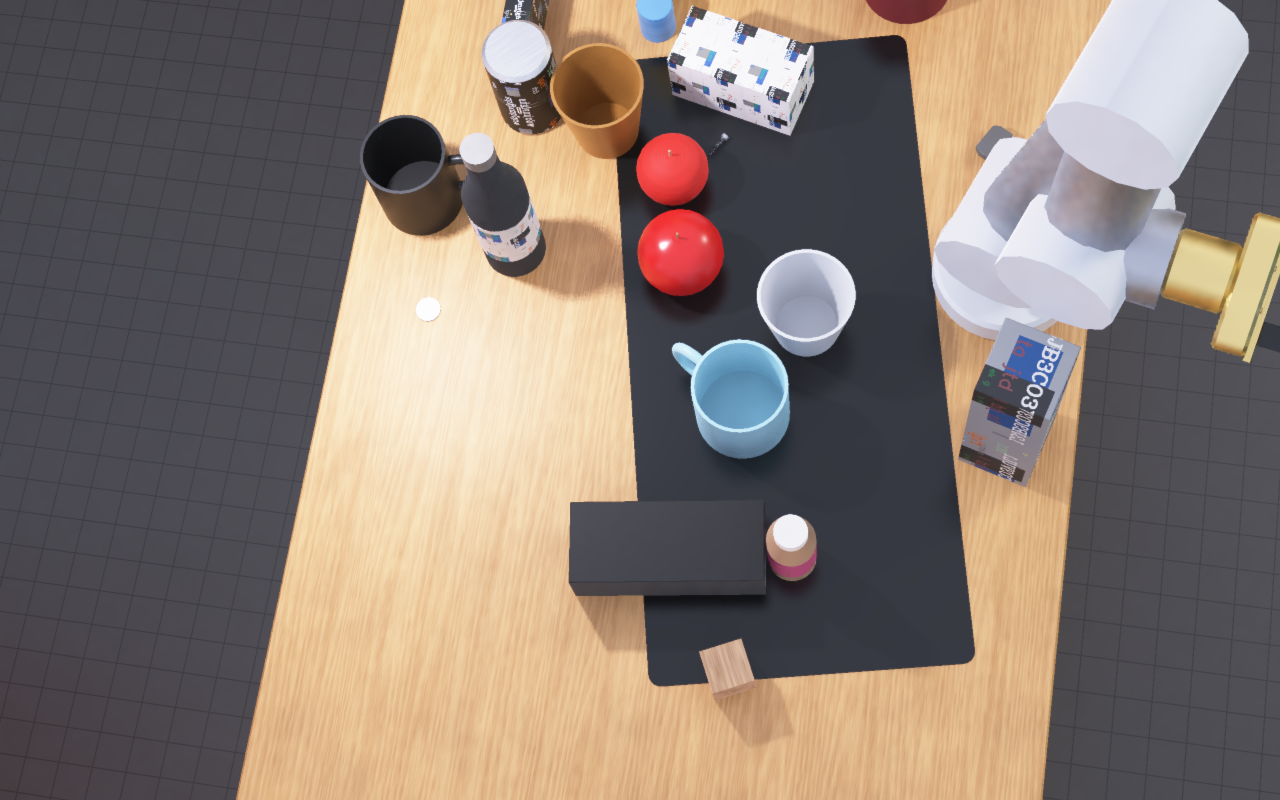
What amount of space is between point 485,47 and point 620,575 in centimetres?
51.6

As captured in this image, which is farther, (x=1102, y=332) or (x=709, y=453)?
(x=1102, y=332)

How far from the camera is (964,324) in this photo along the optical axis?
187.7 centimetres

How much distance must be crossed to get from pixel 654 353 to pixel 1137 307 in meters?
0.925

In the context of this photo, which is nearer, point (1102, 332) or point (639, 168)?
point (639, 168)

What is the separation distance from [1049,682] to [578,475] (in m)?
0.470

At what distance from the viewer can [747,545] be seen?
178.6 cm

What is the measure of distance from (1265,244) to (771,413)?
0.501 m

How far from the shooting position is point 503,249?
1.880 m

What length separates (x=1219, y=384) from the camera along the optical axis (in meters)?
2.545

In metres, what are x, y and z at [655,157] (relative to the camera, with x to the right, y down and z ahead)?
(0.015, -0.231, 1.905)

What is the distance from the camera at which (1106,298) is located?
1573 millimetres

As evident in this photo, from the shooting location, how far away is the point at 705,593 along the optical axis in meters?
1.828

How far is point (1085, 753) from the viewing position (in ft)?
7.942

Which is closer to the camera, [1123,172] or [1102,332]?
[1123,172]

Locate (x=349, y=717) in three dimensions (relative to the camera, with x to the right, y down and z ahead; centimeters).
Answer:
(-26.5, 29.0, 183.0)

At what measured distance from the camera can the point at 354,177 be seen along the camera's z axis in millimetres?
2740
